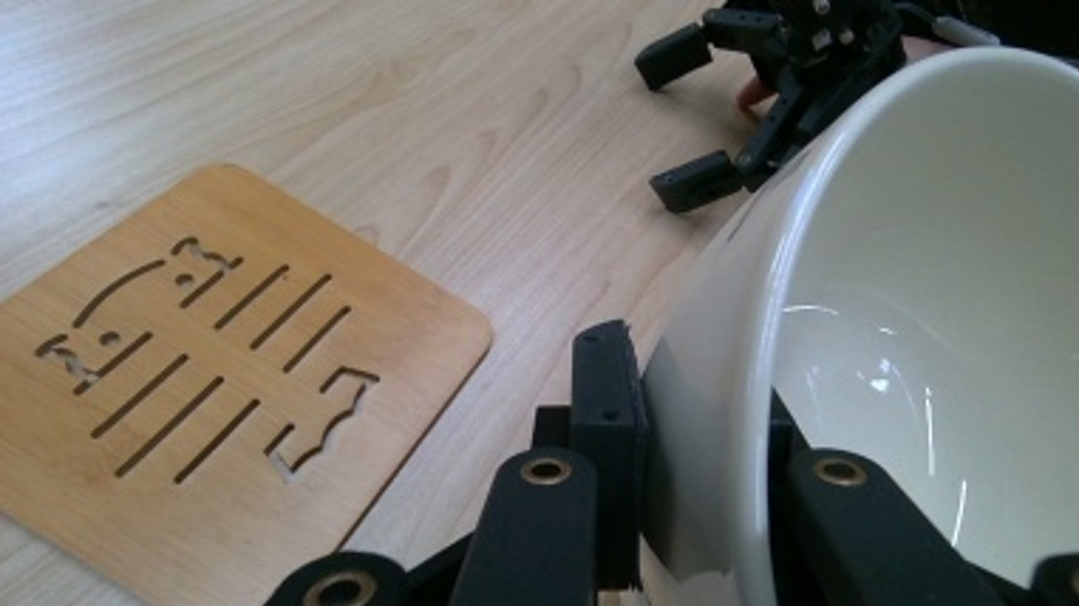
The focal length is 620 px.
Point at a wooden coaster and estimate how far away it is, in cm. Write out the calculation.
Location: (239, 361)
Opposite edges: (94, 564), (316, 213)
Size in pixels = sqrt((316 - 94)**2 + (564 - 213)**2) = 415 px
Real size ~ 14.3 cm
Depth = focal length * real size / size in pixels = 620 * 14.3 / 415 = 21.4 cm
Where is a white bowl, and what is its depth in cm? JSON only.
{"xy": [944, 284], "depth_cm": 17.5}
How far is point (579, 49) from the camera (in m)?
0.364
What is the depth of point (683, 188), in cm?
29.3
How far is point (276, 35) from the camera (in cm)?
30.4
